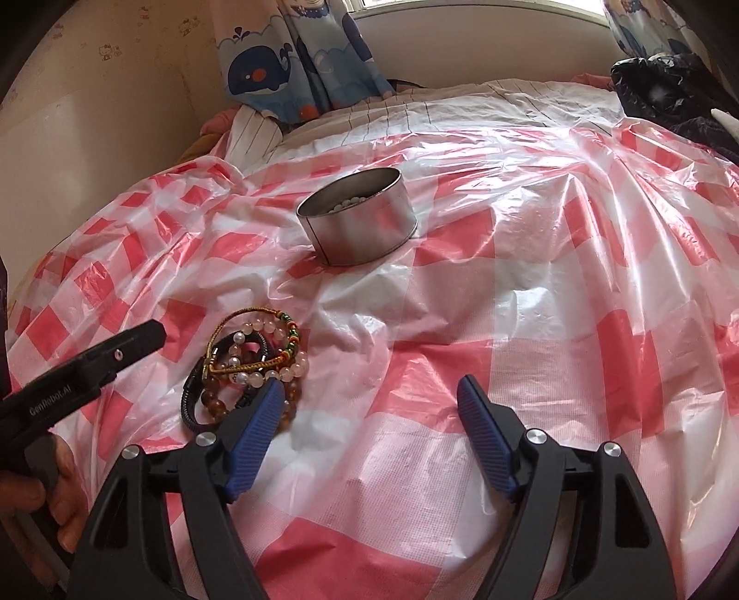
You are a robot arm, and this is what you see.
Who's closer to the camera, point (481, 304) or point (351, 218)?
point (481, 304)
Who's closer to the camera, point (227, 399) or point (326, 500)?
point (326, 500)
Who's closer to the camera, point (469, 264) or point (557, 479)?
point (557, 479)
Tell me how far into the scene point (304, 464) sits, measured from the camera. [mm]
110
